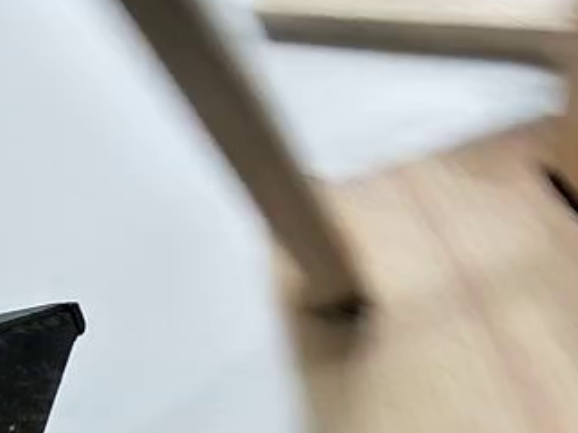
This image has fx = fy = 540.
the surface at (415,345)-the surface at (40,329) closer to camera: the surface at (40,329)
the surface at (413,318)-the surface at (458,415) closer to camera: the surface at (458,415)
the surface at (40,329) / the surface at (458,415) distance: 10.8 cm
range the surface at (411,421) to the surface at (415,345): 2.4 cm
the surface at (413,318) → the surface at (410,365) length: 1.7 cm
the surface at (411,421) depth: 14.4 cm
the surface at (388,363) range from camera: 15.9 cm
